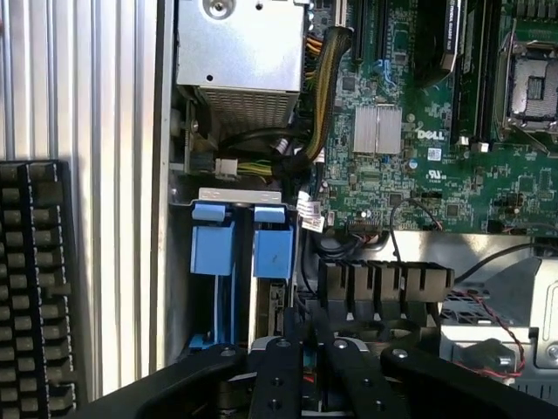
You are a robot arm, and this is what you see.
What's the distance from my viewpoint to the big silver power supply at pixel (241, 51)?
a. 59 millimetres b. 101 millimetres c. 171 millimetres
c. 171 millimetres
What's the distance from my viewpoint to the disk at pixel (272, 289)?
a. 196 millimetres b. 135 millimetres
a. 196 millimetres
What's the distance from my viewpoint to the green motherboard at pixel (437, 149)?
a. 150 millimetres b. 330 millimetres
b. 330 millimetres
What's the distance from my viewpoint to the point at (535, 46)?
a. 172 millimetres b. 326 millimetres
b. 326 millimetres
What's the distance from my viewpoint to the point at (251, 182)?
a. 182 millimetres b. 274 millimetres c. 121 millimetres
b. 274 millimetres
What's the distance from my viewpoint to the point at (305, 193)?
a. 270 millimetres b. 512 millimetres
a. 270 millimetres
